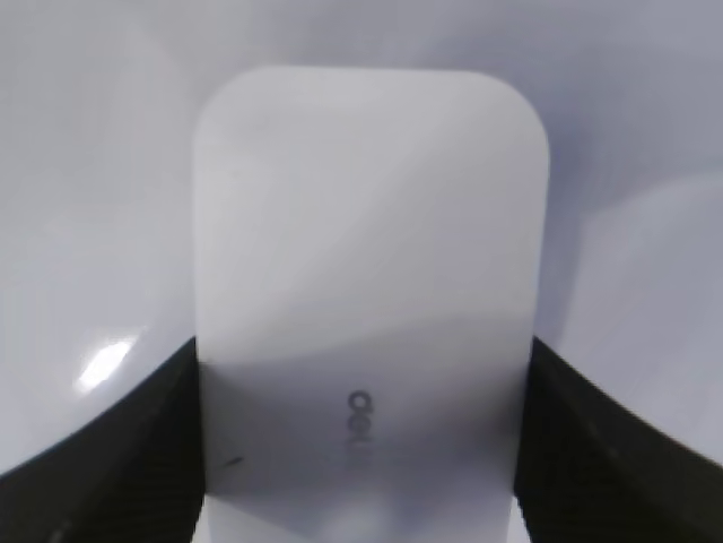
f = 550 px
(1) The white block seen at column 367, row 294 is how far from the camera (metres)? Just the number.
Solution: 0.101
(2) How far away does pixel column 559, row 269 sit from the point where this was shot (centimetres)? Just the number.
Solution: 18.2
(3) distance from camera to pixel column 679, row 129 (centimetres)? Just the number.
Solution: 16.9
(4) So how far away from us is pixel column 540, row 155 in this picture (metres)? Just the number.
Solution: 0.097
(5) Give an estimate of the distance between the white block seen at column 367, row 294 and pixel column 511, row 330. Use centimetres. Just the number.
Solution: 2.7
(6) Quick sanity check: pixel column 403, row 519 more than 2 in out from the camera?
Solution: Yes
